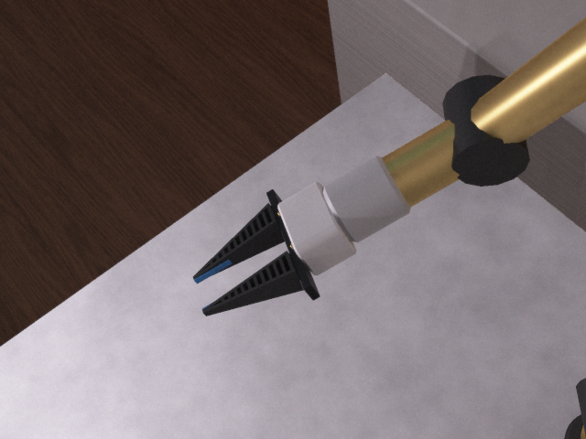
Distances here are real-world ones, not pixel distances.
Question: How far are the spot at pixel (x=583, y=410) and the spot at pixel (x=479, y=352) from each other?
Answer: ~7.2 inches

Question: Camera-to-spot at pixel (x=256, y=202) range?
Answer: 49.2 inches, roughly.

Question: What distance separates the spot at pixel (x=479, y=352) from the camera?
Answer: Depth: 43.4 inches.

Question: I want to know how far the spot at pixel (x=216, y=336) is from the camera.
Answer: I'd estimate 45.4 inches.

Question: I need to know which is nearer the camera, the spot at pixel (x=153, y=390) or the spot at pixel (x=12, y=110).
Answer: That would be the spot at pixel (x=153, y=390).

Question: What's the distance from my viewpoint to the spot at pixel (x=472, y=283)?
Answer: Estimated at 45.3 inches.

Question: Say the depth of the spot at pixel (x=583, y=410).
Answer: Its depth is about 36.8 inches.

